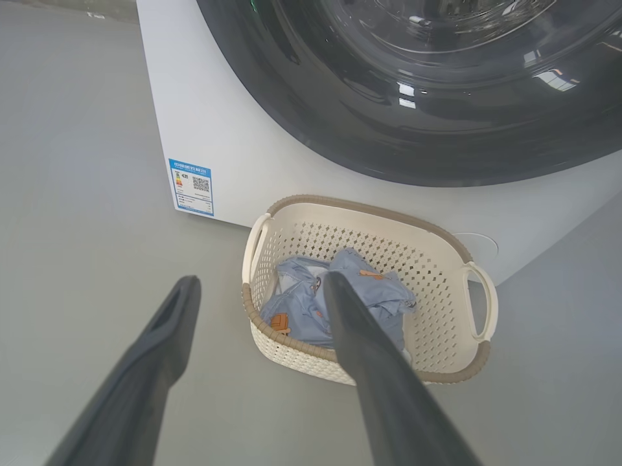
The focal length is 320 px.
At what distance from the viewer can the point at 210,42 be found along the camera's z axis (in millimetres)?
306

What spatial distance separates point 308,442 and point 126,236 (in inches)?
15.80

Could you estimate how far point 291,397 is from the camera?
1.363ft

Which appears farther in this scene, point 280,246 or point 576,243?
point 576,243

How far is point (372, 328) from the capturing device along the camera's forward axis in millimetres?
82

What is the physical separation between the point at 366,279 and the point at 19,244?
535mm

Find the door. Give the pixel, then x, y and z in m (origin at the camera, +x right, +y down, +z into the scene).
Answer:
[439, 129], at (0.122, -0.099, 0.321)

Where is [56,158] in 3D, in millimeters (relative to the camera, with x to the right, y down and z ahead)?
(-494, -145, 562)

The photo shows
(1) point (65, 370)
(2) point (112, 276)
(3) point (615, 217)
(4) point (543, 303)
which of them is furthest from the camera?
(3) point (615, 217)

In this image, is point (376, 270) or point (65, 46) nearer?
point (376, 270)

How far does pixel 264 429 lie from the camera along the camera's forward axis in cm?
38.8

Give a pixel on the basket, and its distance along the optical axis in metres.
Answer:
[427,259], 0.482 metres

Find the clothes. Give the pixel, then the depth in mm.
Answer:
(298, 305), 437 mm

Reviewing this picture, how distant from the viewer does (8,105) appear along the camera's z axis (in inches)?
24.18

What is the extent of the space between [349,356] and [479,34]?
347 mm

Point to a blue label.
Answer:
(191,187)

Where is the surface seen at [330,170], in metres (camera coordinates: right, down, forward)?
(0.024, -0.080, 0.421)

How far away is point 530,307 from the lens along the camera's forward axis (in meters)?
0.570

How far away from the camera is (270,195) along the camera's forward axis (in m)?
0.473

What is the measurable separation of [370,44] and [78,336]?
1.641 feet

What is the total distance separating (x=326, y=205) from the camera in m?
0.457
